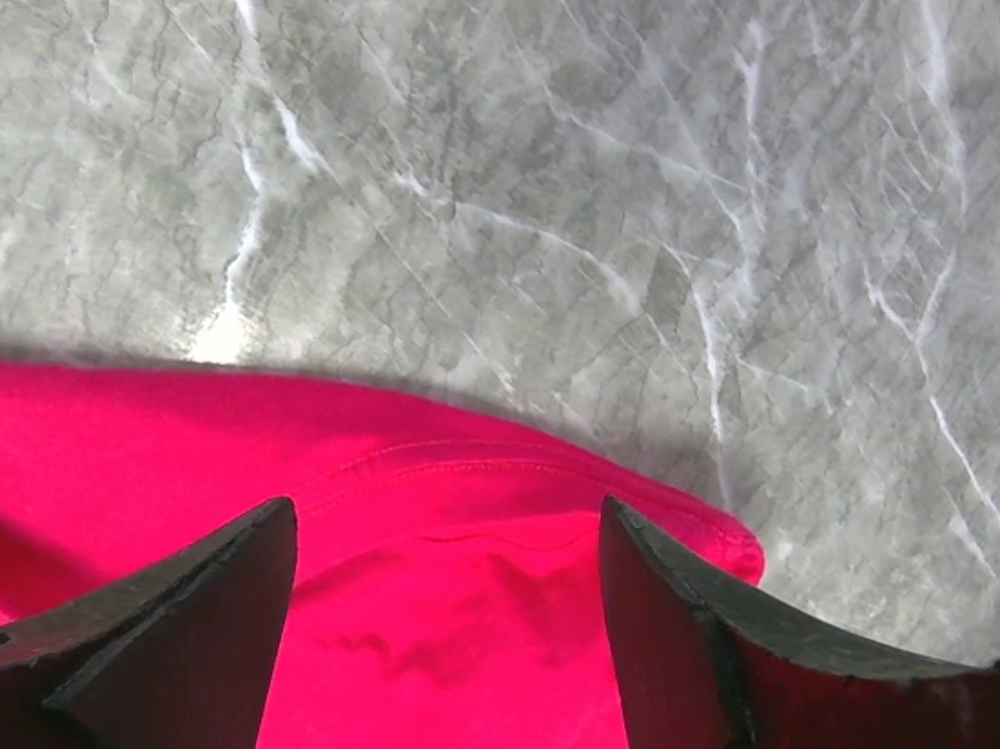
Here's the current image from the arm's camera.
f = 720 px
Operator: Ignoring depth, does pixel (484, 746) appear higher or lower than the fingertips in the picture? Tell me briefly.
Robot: Pixel (484, 746) is lower in the picture.
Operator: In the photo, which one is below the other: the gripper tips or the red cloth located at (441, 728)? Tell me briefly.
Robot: The red cloth located at (441, 728) appears below the gripper tips in the photo.
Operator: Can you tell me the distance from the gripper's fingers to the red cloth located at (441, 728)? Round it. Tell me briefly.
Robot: approx 0.13m
